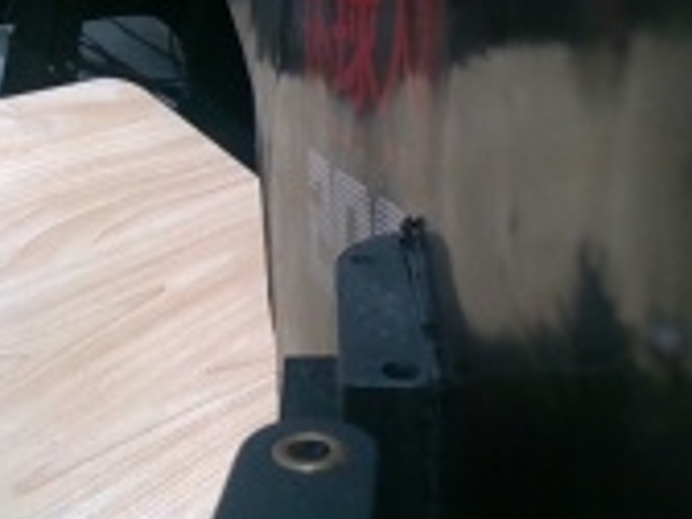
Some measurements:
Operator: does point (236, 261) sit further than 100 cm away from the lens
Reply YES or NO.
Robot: NO.
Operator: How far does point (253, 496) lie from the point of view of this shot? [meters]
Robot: Looks like 0.067 m.
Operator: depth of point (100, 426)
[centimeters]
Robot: Roughly 39.8 cm from the viewpoint.
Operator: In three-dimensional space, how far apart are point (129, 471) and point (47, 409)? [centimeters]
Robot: About 4.7 cm, straight-line.
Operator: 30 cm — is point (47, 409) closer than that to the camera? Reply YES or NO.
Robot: NO.
